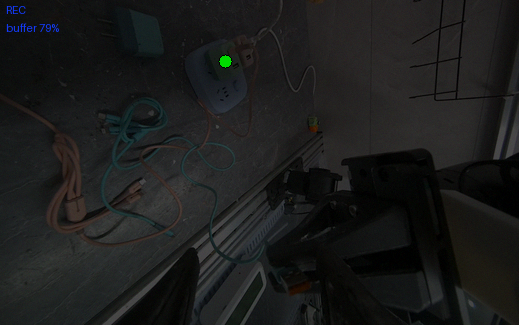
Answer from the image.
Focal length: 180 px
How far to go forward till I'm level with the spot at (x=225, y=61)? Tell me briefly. The spot at (x=225, y=61): 21.6 centimetres.
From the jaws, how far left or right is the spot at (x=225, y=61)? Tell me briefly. Probably 4.7 centimetres left.
